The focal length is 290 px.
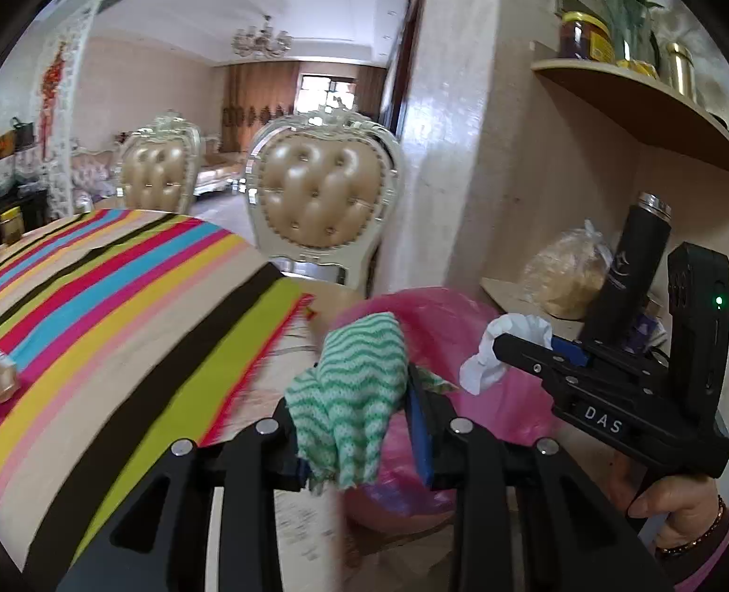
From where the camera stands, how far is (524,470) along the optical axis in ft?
0.194

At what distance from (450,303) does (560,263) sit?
0.604ft

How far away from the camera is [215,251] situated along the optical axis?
44.8cm

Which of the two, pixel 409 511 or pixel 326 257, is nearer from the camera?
pixel 409 511

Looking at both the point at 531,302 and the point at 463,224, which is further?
the point at 463,224

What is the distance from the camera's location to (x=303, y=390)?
9.4 centimetres

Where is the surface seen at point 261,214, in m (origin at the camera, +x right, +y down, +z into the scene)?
(-0.359, -0.284, 0.938)

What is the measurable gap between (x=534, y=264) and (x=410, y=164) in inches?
26.31

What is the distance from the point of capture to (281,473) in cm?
6.2

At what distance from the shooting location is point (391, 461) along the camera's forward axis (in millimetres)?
170

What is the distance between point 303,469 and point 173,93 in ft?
16.928

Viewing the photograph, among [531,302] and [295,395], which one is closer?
[295,395]

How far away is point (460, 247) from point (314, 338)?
11.14 inches

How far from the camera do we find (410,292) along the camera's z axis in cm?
34.7

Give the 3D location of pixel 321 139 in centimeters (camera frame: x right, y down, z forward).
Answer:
(-14.5, -52.5, 86.7)

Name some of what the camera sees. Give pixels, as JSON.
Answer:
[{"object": "black flask", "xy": [635, 269]}]

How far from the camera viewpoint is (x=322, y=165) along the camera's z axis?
0.872 m

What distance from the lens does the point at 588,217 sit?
0.375m
